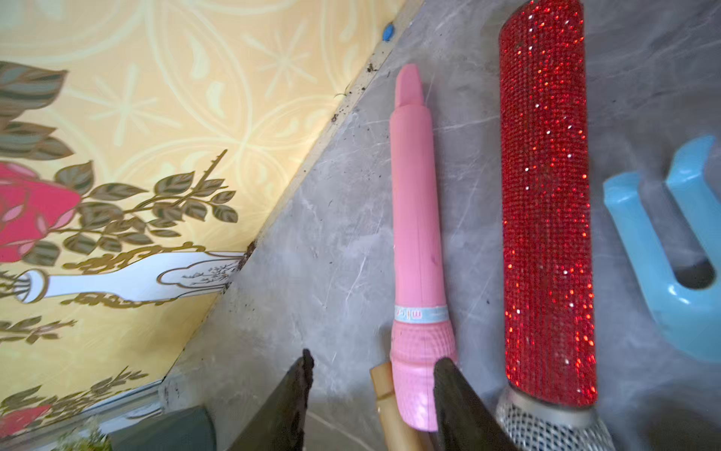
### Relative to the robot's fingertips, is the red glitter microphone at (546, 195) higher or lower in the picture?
Higher

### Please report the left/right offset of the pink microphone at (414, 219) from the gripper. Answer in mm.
32 millimeters to the right

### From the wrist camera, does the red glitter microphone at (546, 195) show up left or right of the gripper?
Right

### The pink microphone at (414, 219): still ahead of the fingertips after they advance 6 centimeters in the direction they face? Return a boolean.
True

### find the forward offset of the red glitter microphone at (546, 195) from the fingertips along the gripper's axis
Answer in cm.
~5.1 centimeters

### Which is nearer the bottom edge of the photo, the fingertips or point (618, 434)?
Point (618, 434)

